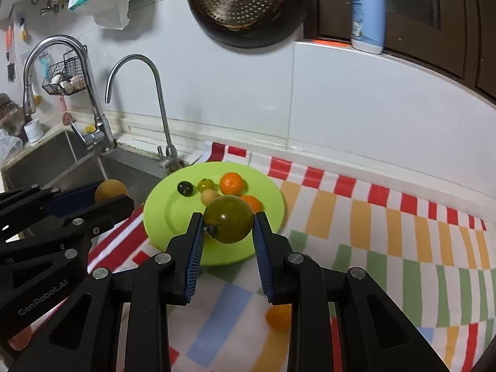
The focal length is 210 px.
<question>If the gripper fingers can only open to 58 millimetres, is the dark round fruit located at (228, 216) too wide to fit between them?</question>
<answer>No</answer>
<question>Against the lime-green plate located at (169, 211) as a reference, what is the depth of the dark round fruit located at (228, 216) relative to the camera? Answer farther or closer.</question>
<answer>Closer</answer>
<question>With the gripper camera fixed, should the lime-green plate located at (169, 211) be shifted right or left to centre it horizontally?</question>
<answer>Right</answer>
